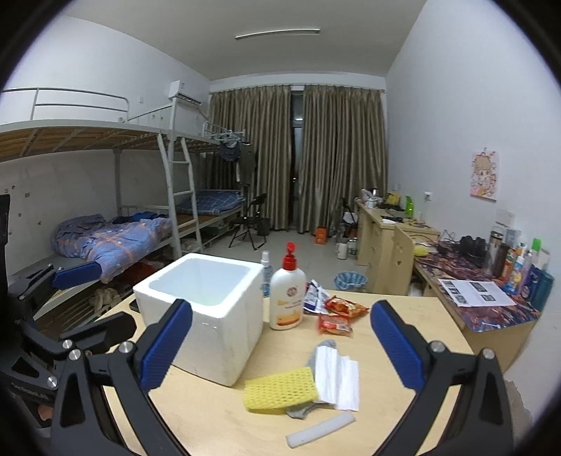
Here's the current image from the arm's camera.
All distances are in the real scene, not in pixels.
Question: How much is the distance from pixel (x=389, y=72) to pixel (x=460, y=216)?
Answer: 299 cm.

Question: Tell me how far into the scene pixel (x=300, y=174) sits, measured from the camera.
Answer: 352 cm.

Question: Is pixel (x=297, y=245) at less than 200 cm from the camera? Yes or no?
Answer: No.

